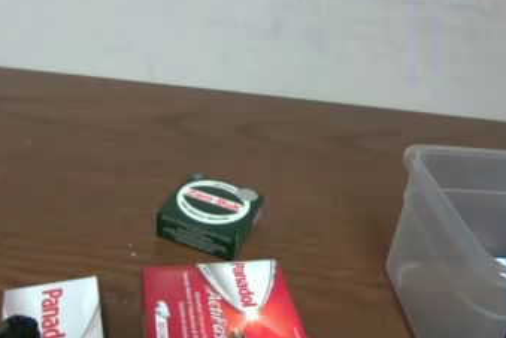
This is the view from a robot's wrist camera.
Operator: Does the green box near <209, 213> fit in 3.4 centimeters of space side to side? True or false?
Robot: false
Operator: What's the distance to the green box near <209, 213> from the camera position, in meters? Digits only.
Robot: 0.360
